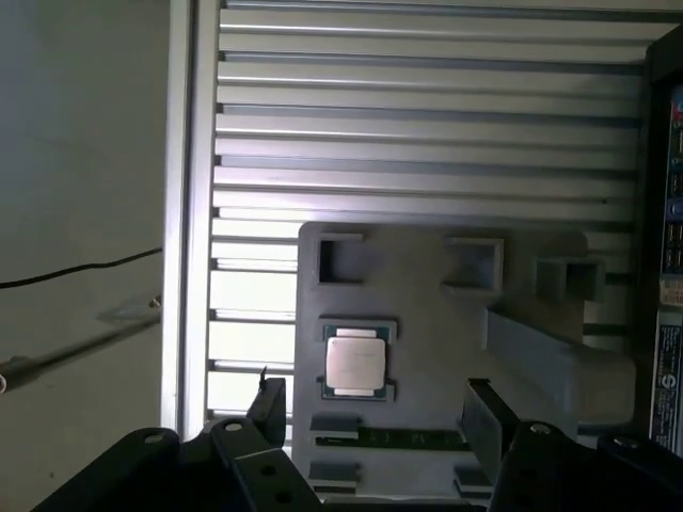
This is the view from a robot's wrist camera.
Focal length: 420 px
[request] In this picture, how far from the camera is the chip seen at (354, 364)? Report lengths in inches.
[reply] The chip seen at (354, 364) sits about 12.0 inches away.
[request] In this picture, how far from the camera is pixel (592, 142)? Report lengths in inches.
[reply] Pixel (592, 142) sits about 12.5 inches away.
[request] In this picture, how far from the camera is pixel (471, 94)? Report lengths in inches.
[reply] Pixel (471, 94) sits about 12.5 inches away.
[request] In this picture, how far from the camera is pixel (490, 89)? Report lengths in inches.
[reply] Pixel (490, 89) sits about 12.5 inches away.
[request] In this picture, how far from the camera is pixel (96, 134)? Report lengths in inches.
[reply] Pixel (96, 134) sits about 46.3 inches away.
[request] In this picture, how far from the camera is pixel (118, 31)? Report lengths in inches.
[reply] Pixel (118, 31) sits about 45.9 inches away.
